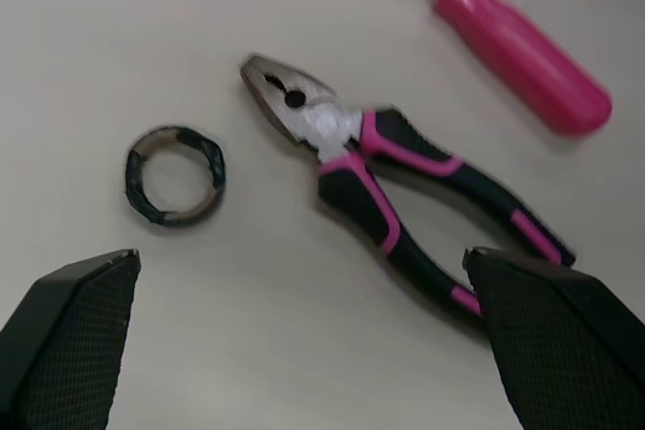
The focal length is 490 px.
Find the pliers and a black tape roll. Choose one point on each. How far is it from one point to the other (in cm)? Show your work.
Pliers: at (347, 139), depth ≈ 20.3 cm
Black tape roll: at (160, 139), depth ≈ 21.3 cm
Gap across the image ≈ 8.0 cm
Depth gap = 21.3 − 20.3 = 1.0 cm
Straight-line distance = √(gap across the image² + depth gap²) = √(8.0² + 1.0²) = 8.1 cm
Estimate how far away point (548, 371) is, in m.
0.074
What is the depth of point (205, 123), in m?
0.212
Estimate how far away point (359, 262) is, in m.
0.195
